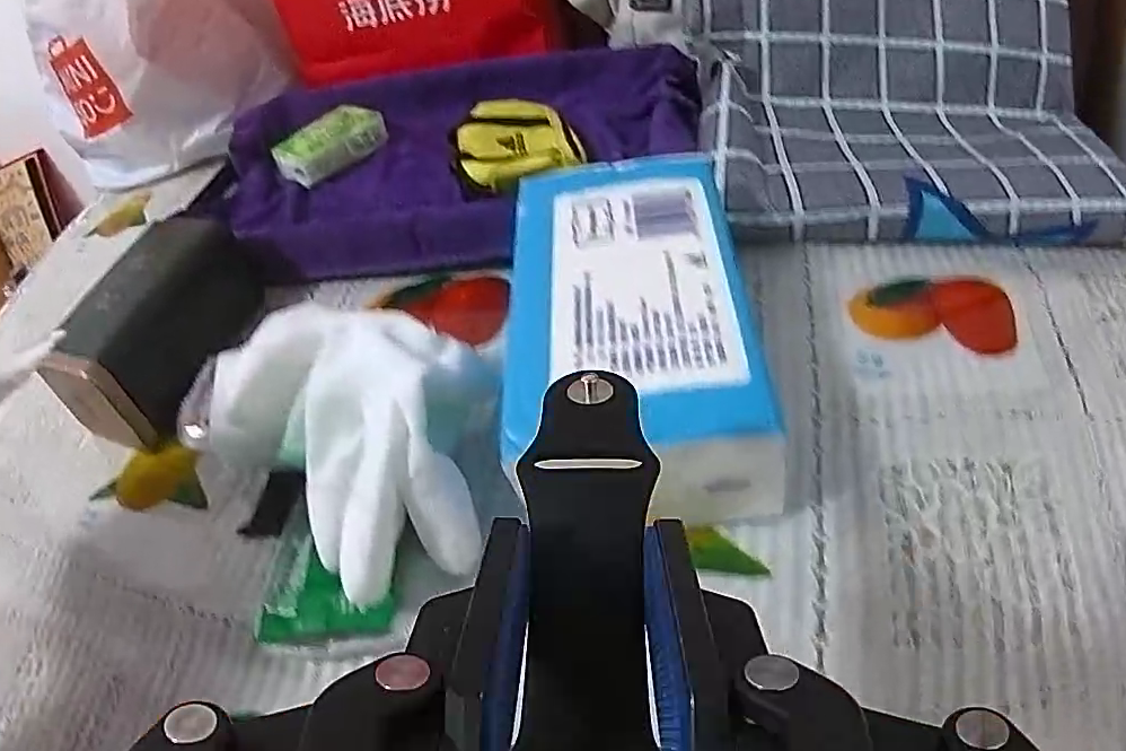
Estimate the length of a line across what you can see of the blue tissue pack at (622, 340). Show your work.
Real span ≈ 8.7 cm
Edges: (507, 340), (758, 340)
Span in the image = 758 - 507 = 251 px
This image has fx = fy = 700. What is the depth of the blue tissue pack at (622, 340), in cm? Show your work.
Depth = focal length * real span / span in the image = 700 * 8.7 / 251 = 24.3 cm
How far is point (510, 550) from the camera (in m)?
0.10
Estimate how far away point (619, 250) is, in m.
0.27
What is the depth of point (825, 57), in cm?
39.1
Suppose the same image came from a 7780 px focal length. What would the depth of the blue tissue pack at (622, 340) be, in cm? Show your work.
Depth = focal length * real span / span in the image = 7780 * 8.7 / 251 = 269.7 cm
